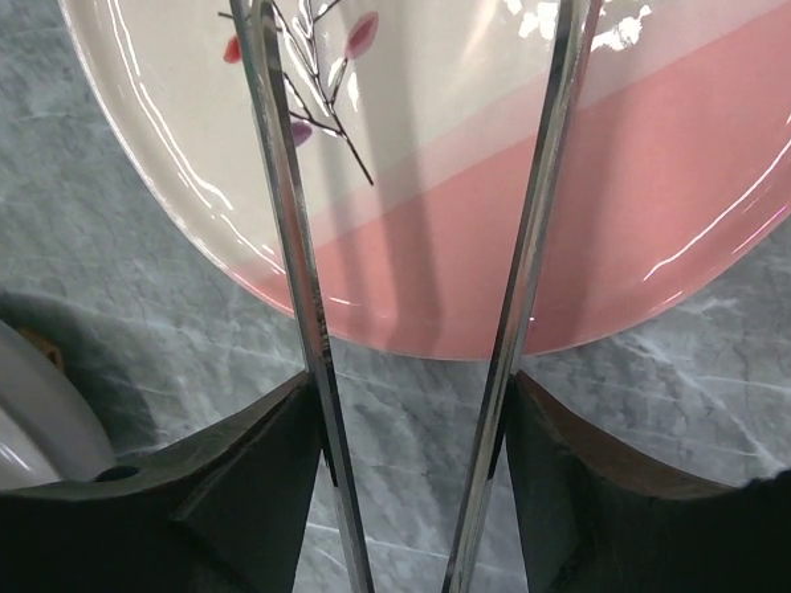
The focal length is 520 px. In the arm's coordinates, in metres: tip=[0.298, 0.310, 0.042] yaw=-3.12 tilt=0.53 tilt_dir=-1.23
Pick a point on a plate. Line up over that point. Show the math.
Plate: at (708, 129)
Where the gripper would land: (423, 357)
Error right in the picture ≈ 0.071 m
Error up in the picture ≈ 0.067 m
Picture right, in the arm's axes = (cos(yaw), sin(yaw)) = (cos(-3.12), sin(-3.12)) = (-1.000, -0.022)
Picture up, in the arm's axes = (-sin(yaw), cos(yaw)) = (0.022, -1.000)
Move = error right × picture right + error up × picture up = 0.071 × (-1.000, -0.022) + 0.067 × (0.022, -1.000) = (-0.070, -0.069) m
Goal = tip + move = (0.298, 0.310) + (-0.070, -0.069) = (0.228, 0.241) m
Distance to move = √((-0.070)² + (-0.069)²) = 0.098 m
Already lined up (within 0.02 m)? 0.098 ≥ 0.02, so no
